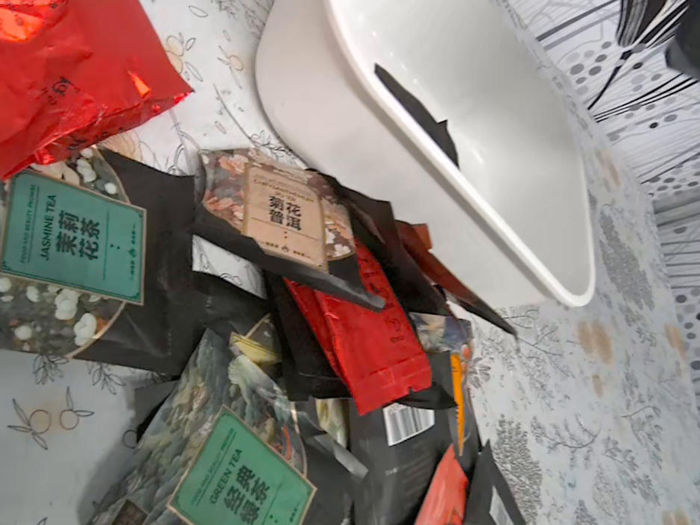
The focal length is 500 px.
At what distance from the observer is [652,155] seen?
853 millimetres

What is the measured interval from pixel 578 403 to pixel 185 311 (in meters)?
0.365

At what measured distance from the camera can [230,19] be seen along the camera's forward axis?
25.8cm

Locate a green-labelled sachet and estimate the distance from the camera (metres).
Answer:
(243, 491), 0.172 metres

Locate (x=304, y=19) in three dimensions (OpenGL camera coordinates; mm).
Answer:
(-21, 99, -222)

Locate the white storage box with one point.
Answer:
[429,50]

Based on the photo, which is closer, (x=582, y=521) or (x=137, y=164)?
(x=137, y=164)

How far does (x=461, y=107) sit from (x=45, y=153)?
1.040ft

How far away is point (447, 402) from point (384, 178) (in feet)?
0.338

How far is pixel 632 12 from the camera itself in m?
0.675

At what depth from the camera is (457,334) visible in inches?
11.70

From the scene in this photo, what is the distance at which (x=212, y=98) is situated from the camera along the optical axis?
0.763 feet

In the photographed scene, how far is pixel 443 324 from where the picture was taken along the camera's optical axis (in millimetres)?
292

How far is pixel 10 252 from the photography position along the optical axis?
136 mm

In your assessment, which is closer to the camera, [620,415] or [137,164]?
[137,164]

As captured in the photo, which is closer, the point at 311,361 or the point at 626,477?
the point at 311,361

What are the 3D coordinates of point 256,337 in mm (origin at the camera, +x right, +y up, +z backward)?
(-39, -29, -204)

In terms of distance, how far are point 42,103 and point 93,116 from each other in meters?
0.017

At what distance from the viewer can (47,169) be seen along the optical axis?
15.5 centimetres
